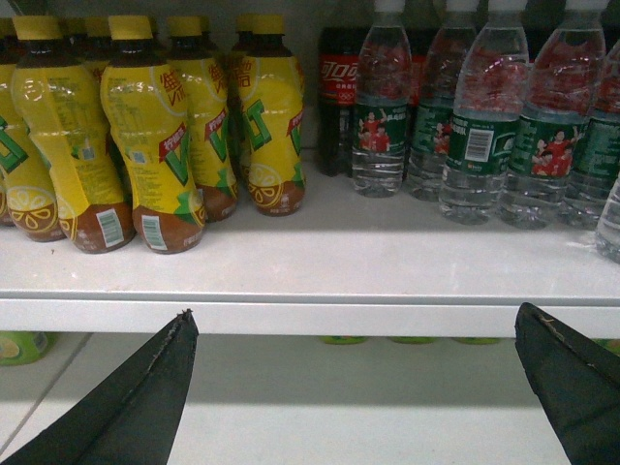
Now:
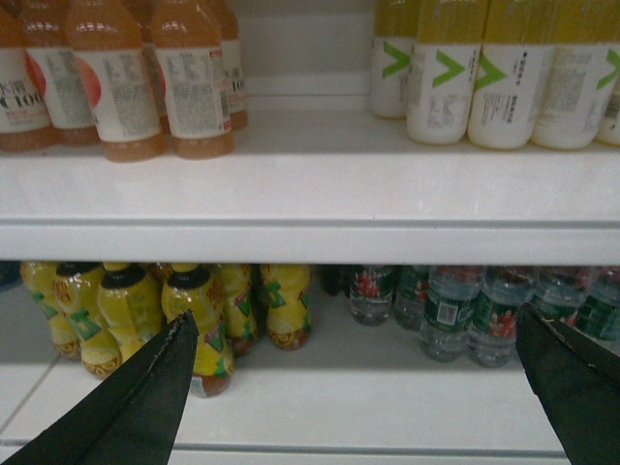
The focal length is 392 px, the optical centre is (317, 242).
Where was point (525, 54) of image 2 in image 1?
out of view
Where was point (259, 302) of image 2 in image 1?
[239, 154]
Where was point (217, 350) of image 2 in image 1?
[179, 178]
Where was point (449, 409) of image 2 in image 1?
[484, 264]
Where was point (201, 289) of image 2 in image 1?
[153, 70]
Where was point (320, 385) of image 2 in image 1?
[315, 243]
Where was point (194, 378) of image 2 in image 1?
[149, 217]
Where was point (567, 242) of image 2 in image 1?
out of view
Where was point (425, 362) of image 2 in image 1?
[448, 225]
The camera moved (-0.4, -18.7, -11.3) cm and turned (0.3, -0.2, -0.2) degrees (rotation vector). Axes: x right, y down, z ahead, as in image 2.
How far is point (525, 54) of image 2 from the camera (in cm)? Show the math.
Match in image 1: out of view, so can't triangulate
Estimated depth ≈ 35.8 cm
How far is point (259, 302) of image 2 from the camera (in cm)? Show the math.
Match in image 1: (239, 154)
Lens distortion: small
Corrected for the turn = (239, 154) rotated by (-0.3, 0.2, 0.2) degrees = (241, 156)
Shift in y = 156 - 302 = -146 px
Pixels from centre = 156 - 242 = -86 px
Depth = (focal length × move down - pixels from centre × move ahead) / shift = (392 × (-18.7) - (-86) × (-11.3)) / (-146) = (-7330.4 - 971.8) / (-146) = -8302.2 / (-146) = 56.9 cm
